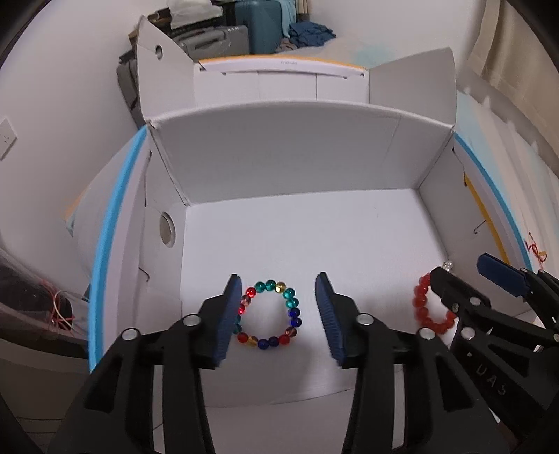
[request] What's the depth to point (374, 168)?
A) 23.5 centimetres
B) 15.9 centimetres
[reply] A
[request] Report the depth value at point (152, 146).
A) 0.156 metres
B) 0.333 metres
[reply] A
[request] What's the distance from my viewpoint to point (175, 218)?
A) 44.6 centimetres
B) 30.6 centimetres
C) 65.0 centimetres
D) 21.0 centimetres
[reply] D
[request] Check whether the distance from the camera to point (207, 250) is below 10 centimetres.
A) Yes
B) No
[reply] B
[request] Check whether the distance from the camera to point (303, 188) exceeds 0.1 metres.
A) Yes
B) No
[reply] A
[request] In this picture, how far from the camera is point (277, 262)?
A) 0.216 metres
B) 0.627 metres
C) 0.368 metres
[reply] A
